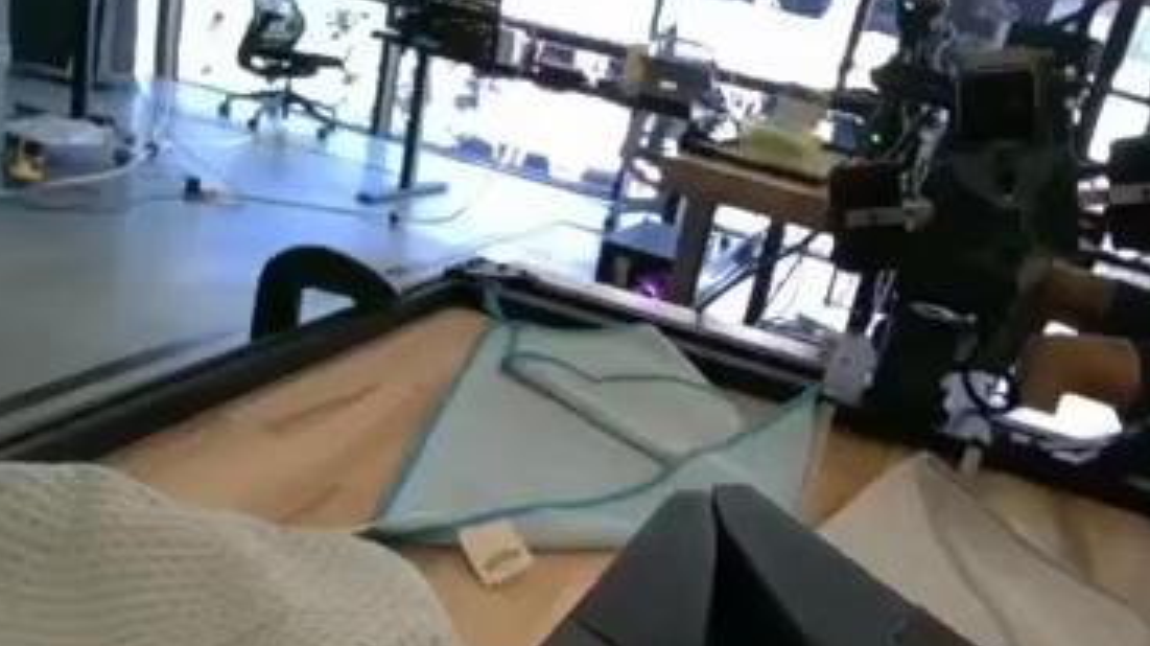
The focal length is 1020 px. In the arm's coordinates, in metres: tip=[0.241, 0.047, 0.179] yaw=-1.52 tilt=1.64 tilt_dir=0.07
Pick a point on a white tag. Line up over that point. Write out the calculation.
White tag: pixel (493, 547)
Going straight down, the gripper lands: below the image
Error right in the image: about -0.026 m
Error up in the image: about 0.326 m
Image right, in the arm's axes = (cos(yaw), sin(yaw)) = (cos(-1.52), sin(-1.52)) = (0.051, -0.999)
Image up, in the arm's axes = (-sin(yaw), cos(yaw)) = (0.999, 0.051)
Move = error right * image right + error up * image up = -0.026 * (0.051, -0.999) + 0.326 * (0.999, 0.051) = (0.324, 0.043) m
Goal = tip + move = (0.241, 0.047) + (0.324, 0.043) = (0.565, 0.090) m
Distance to move = sqrt(0.324^2 + 0.043^2) = 0.327 m
Lined up already (within 0.02 m)? 0.327 >= 0.02, so no
